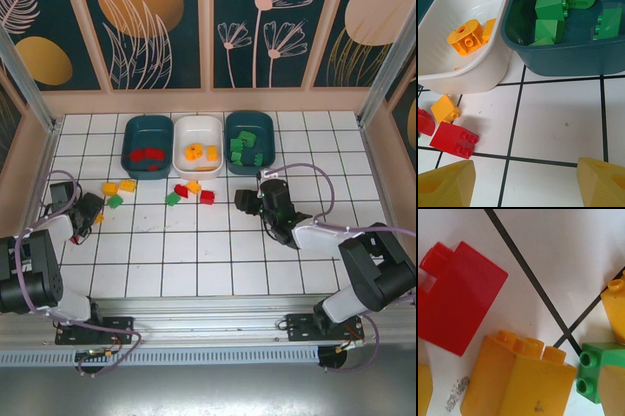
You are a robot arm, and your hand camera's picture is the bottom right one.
<question>For alignment with the small green brick at 612,356, what lateral step should the arm take?</question>
<answer>right 57 mm</answer>
<question>Find the gripper displacement, left-right and up-down in the camera view, that aligns it with the red brick at 453,304.</question>
<answer>left 22 mm / up 33 mm</answer>
<question>How much should the hand move in the plane normal to the approach direction to point right at the orange brick at 524,395?</question>
<answer>right 3 mm / down 1 mm</answer>
